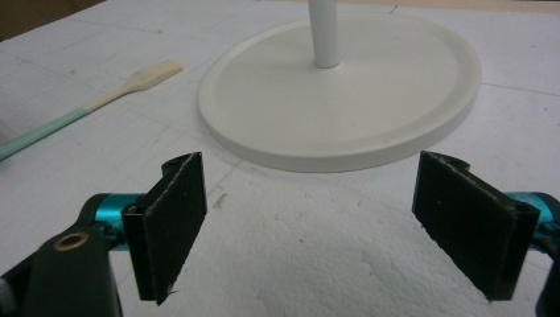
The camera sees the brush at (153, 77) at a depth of 277 millimeters.
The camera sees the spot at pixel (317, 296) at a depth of 117 millimeters.
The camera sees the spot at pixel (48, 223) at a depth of 165 millimeters.
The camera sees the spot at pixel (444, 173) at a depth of 83 millimeters.
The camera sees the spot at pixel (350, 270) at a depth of 123 millimeters.
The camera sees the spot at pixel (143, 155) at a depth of 197 millimeters.
